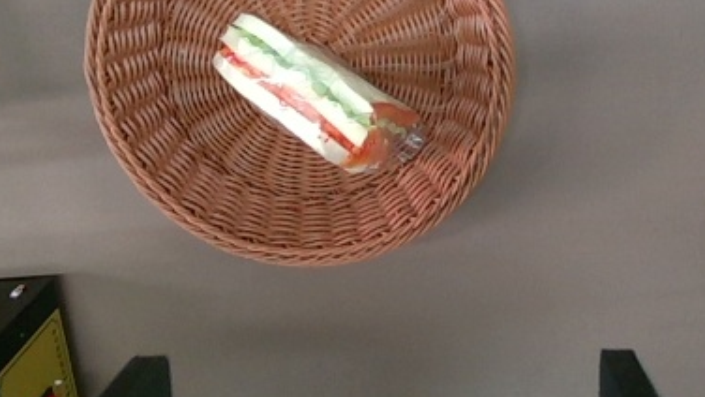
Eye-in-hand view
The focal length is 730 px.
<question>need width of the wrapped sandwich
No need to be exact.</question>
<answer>0.05 m</answer>
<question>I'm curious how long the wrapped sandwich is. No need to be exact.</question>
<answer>0.17 m</answer>
